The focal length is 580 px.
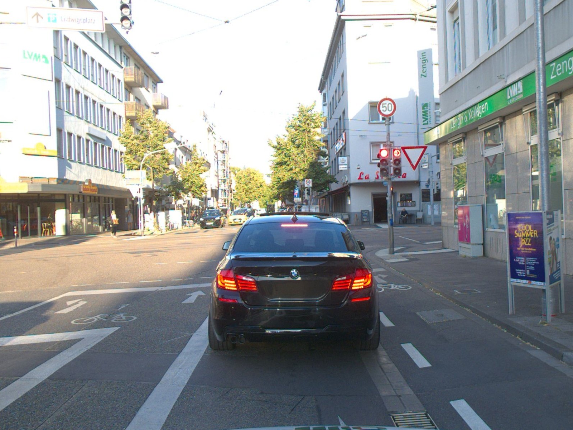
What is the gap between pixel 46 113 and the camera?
36158 millimetres

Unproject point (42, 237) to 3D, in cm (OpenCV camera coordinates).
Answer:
(-1544, 133, 3726)

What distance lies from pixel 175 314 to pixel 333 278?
12.9 feet

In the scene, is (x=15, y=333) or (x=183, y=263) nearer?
(x=15, y=333)

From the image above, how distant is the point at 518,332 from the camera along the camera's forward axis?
21.5 ft

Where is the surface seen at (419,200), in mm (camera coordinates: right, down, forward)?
(10826, -1143, 46762)

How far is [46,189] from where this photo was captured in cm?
3405

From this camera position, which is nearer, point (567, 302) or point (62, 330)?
point (567, 302)

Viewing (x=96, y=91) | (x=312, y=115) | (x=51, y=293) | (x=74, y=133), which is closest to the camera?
(x=51, y=293)

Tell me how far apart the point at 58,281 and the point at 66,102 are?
93.8 feet

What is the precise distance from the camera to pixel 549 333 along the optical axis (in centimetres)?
610

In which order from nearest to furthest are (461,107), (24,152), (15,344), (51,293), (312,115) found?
(15,344)
(51,293)
(461,107)
(24,152)
(312,115)

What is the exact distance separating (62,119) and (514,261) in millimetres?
36268

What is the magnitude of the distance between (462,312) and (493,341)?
5.78ft

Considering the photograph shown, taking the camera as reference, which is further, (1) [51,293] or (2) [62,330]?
(1) [51,293]

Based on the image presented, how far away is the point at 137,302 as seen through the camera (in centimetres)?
1006

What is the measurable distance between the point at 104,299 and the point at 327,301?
6075 mm

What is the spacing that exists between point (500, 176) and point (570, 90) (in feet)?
14.5

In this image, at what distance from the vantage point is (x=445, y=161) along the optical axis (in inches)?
725

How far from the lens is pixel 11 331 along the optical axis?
7828mm

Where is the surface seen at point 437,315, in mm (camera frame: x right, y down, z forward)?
(2119, 1343, 8034)

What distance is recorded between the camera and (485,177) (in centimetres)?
1481

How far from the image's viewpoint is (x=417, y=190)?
153ft
